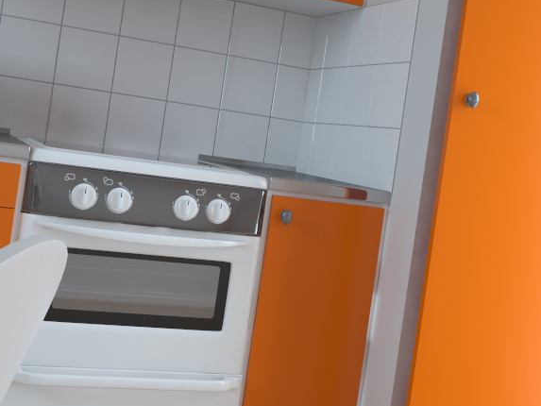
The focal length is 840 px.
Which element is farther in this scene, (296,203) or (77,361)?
(296,203)

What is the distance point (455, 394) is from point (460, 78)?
0.79 meters

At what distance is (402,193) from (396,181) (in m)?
0.05

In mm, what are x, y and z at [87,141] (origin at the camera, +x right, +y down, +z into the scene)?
(-590, -199, 2670)

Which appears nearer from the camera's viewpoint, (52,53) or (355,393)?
(355,393)

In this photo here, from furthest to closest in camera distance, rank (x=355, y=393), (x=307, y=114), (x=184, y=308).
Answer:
1. (x=307, y=114)
2. (x=355, y=393)
3. (x=184, y=308)

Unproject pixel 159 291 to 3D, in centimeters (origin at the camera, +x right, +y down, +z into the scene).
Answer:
(-28, 22, 212)

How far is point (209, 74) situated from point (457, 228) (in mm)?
1076

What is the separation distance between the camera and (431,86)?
2.20m

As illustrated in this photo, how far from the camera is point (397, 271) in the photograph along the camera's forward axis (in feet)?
7.45

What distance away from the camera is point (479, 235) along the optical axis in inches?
84.1

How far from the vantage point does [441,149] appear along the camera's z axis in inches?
86.9

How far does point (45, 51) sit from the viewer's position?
8.49 feet

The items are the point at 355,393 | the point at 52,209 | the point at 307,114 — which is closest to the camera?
the point at 52,209

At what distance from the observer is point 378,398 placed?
2.30 m

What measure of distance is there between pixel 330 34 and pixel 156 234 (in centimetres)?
109

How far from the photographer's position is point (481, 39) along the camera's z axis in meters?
2.08

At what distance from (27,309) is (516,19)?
1808mm

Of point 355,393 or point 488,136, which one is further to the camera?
point 355,393

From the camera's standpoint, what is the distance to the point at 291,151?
2.94 metres

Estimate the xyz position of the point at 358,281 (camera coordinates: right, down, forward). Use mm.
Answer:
(240, 214, 2326)

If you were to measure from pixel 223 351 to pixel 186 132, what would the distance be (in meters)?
0.87

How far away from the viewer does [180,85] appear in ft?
9.06
